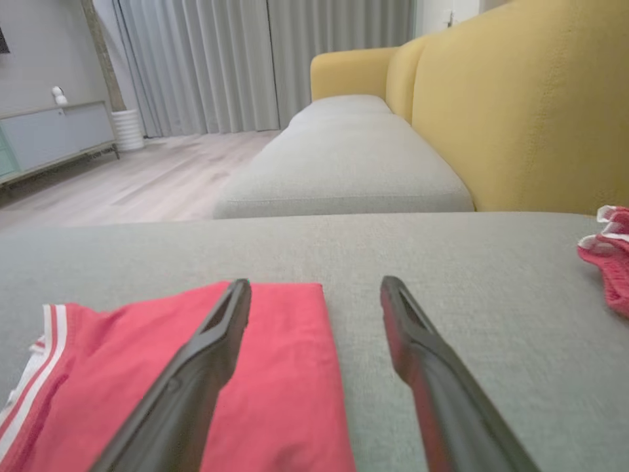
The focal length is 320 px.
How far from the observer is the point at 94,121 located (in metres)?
2.645

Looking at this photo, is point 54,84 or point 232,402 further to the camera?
point 54,84

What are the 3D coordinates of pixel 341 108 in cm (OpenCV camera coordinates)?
(14.6, -70.2, 184.7)

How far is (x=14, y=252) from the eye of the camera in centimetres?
43.1

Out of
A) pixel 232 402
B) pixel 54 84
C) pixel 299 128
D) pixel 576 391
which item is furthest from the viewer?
pixel 54 84

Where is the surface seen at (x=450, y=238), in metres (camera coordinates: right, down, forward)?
(0.154, 0.004, 0.367)

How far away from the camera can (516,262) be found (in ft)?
1.031

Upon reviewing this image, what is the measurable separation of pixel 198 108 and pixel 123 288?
3.908 meters

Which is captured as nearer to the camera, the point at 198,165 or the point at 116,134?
the point at 198,165

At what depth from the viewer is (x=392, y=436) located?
174mm

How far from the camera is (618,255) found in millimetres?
268

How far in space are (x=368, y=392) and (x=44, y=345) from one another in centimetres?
22.8

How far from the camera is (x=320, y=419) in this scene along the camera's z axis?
15.7cm

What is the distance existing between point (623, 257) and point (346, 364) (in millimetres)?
251

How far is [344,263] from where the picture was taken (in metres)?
0.325

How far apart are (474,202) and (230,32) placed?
3.554m

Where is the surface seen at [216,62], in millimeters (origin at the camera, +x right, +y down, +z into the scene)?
(-1034, -1822, 3517)

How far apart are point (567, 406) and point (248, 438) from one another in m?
0.186

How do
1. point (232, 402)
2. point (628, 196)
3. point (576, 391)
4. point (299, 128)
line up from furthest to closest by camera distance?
point (299, 128), point (628, 196), point (576, 391), point (232, 402)

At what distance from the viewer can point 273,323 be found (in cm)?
22.0

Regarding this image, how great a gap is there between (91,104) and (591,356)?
330.2 centimetres

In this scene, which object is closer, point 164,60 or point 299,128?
point 299,128

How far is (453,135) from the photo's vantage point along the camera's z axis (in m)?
0.869
